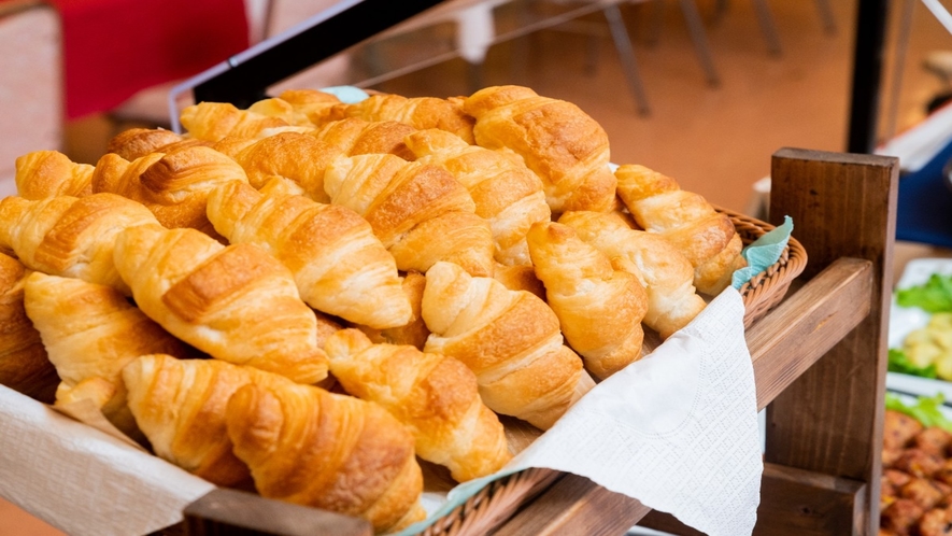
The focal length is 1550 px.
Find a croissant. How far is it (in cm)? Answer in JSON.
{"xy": [223, 300], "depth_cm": 70.3}
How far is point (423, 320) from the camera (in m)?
0.769
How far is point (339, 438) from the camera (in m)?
0.665
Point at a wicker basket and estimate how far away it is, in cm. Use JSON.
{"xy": [773, 273], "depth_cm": 85.5}
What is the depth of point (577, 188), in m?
0.858
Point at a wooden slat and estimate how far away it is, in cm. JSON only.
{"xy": [808, 325], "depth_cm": 85.7}
